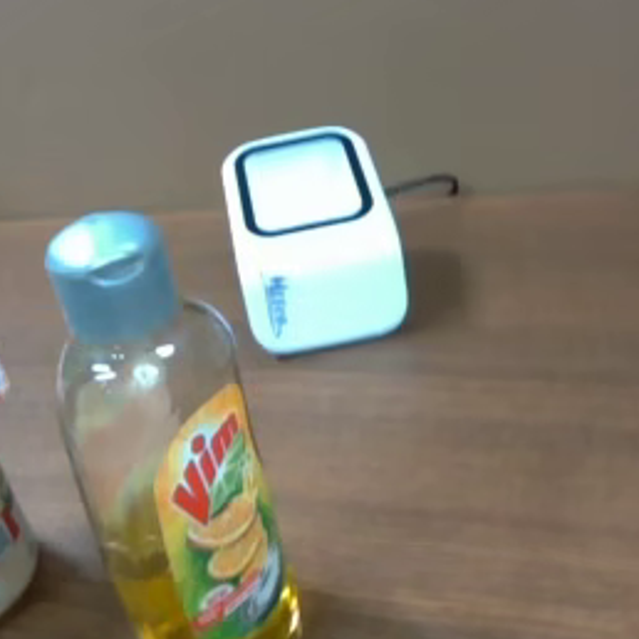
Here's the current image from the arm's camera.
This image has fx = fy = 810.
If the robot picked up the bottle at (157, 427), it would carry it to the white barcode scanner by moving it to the right in the frame.
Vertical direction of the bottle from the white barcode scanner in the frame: down
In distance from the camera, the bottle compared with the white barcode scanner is closer.
